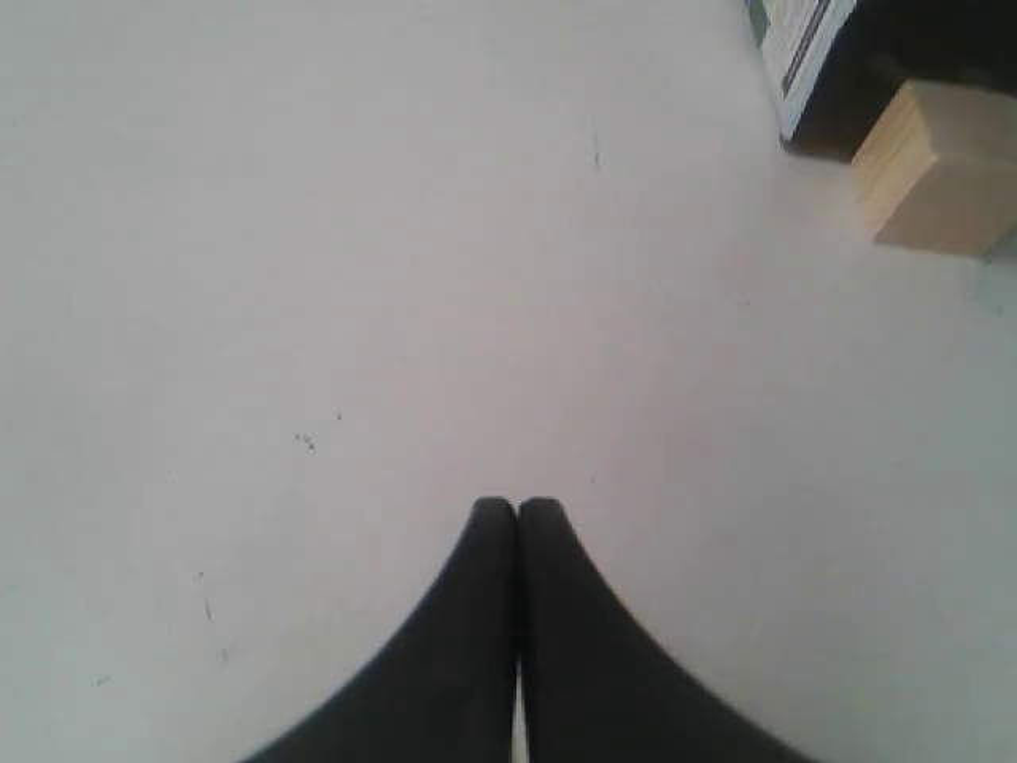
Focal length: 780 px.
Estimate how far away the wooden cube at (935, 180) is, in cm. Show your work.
Real size ≈ 8.5 cm
Edges: (935, 83), (935, 250)
Apparent size = 250 − 83 = 167 px
Depth = focal length × real size ÷ apparent size = 780 × 8.5 ÷ 167 = 39.7 cm
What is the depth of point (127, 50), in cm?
43.7
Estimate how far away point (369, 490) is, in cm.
29.6
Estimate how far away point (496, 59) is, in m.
0.485
